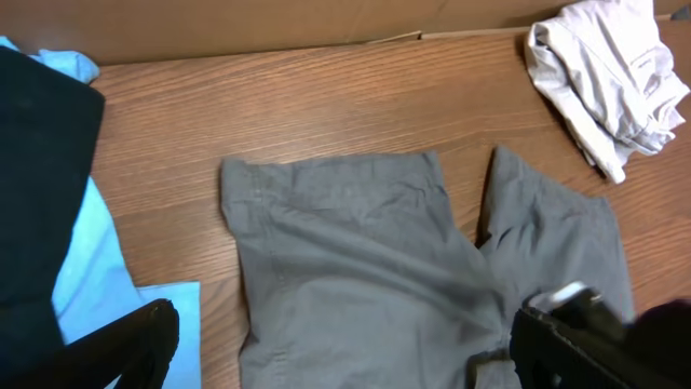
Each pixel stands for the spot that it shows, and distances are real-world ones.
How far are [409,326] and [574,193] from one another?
34.3cm

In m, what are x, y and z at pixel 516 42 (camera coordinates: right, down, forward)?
(0.282, -0.254, 0.578)

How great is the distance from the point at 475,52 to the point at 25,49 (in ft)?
1.816

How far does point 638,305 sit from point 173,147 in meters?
0.702

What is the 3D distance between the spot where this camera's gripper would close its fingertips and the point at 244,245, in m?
0.307

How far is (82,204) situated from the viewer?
33.7cm

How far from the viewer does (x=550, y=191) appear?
0.528 metres

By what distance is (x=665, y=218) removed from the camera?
60.4 cm

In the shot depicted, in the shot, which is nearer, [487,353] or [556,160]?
[487,353]

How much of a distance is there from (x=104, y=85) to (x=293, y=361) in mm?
356

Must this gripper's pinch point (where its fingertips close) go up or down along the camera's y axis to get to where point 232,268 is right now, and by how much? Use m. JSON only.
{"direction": "down", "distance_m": 0.044}

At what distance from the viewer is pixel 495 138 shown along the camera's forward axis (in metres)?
0.522

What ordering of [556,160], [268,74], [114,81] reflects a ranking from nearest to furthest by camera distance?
[114,81] < [268,74] < [556,160]

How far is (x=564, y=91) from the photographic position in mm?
547

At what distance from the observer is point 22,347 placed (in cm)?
28.6

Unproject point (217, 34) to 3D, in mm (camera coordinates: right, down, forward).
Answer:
(-142, -176, 381)

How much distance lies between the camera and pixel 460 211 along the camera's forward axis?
47.7cm

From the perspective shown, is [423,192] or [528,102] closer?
[423,192]

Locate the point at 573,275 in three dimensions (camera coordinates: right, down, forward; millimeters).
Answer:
(320, 112, 490)

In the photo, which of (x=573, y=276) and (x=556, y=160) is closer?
(x=573, y=276)

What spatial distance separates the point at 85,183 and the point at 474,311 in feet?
1.500

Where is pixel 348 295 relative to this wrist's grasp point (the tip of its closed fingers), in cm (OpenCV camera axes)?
(0.2, 8.2, 31.0)

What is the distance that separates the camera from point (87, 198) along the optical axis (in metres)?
0.340

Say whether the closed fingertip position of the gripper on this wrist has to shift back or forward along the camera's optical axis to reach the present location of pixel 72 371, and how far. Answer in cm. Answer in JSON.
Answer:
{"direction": "back", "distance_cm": 3.5}

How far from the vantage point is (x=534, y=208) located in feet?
1.676

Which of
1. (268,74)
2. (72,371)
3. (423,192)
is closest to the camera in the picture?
(72,371)
